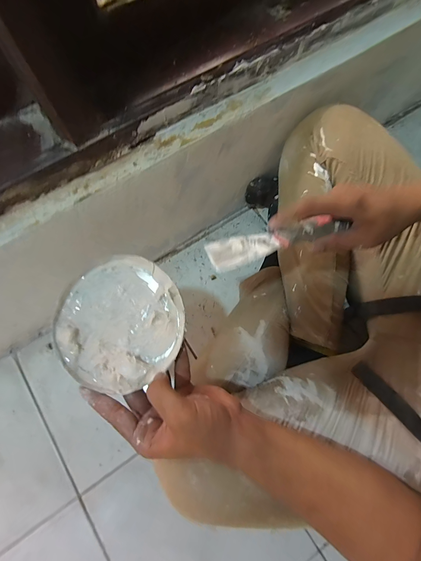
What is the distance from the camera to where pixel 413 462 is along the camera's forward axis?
1.203ft

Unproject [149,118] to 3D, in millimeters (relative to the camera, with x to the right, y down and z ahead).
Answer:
(-77, -205, 356)

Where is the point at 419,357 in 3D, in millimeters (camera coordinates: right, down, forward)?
(296, 109, 397)

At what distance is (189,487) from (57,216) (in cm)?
36.6

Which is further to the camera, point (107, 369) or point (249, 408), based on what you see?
point (249, 408)

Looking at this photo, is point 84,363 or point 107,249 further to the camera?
point 107,249

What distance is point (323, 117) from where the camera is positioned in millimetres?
434

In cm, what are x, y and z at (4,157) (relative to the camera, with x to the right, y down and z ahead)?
(-23.6, -14.0, 32.1)

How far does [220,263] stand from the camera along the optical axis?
322mm

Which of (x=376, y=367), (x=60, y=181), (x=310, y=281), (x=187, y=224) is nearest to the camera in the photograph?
(x=60, y=181)

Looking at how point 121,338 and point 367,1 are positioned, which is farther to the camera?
point 367,1

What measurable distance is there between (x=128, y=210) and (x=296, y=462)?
0.38 meters

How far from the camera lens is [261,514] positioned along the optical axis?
332 millimetres

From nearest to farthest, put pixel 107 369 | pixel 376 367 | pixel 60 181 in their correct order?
1. pixel 107 369
2. pixel 60 181
3. pixel 376 367

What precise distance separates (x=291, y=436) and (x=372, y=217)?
0.853 feet

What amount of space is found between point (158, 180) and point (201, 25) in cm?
20.0

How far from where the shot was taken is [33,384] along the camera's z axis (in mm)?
572

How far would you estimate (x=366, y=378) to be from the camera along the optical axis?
408 mm

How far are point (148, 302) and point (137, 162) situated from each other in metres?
0.19

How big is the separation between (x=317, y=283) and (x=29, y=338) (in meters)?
0.59

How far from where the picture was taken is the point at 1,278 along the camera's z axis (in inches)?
15.06

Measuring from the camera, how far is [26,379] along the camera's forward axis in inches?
22.60

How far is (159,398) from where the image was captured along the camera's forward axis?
0.26m
